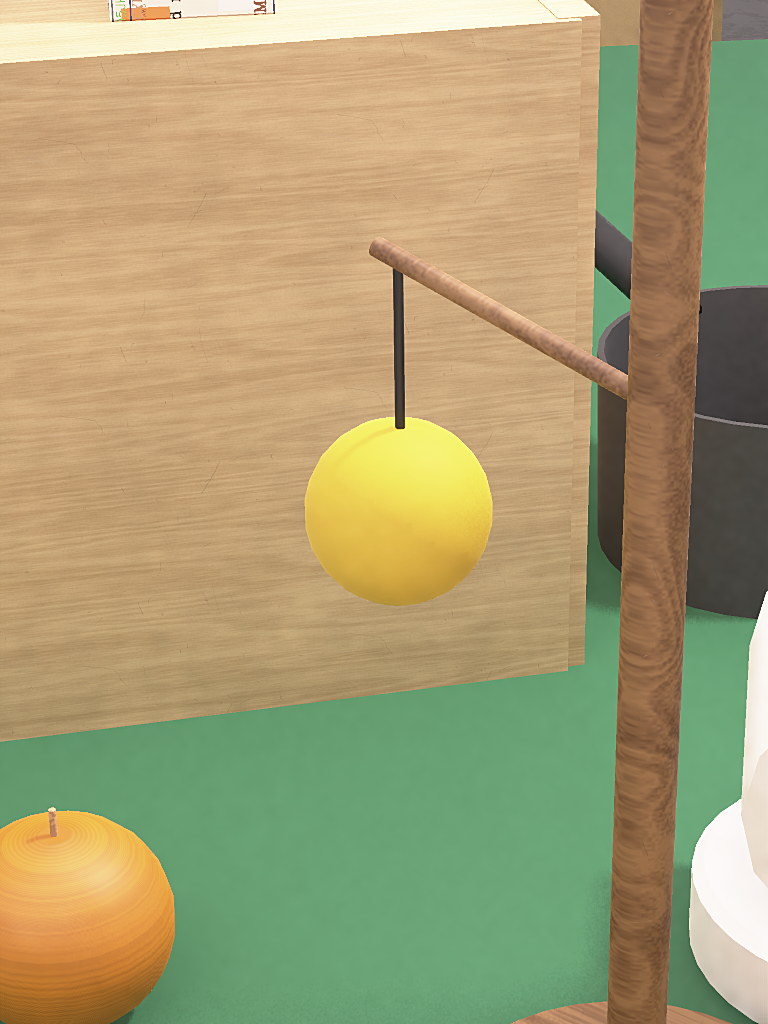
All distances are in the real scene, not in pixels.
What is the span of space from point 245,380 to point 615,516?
236 mm

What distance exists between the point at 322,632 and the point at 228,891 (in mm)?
144

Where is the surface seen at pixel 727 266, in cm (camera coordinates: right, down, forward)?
(20.9, -14.9, 148.0)

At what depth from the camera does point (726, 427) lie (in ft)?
3.441

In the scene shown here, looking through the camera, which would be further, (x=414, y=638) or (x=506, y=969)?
(x=414, y=638)

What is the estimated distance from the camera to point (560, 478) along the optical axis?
1.007 m

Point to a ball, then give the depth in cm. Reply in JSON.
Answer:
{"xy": [398, 511], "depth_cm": 70.4}

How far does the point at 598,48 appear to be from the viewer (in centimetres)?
93.2

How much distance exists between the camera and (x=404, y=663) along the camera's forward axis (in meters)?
1.030

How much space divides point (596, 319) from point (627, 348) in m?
0.244

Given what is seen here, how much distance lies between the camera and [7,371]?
93.4cm

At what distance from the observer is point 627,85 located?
1.821m

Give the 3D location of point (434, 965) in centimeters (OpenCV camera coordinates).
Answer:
(1.8, 16.1, 86.5)

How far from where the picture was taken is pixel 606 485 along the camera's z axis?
112.6 cm

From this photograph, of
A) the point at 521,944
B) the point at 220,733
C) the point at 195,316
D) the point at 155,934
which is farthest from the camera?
the point at 220,733

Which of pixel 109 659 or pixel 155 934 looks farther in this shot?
pixel 109 659

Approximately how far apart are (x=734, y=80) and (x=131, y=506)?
987 millimetres

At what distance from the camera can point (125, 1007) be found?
816 millimetres
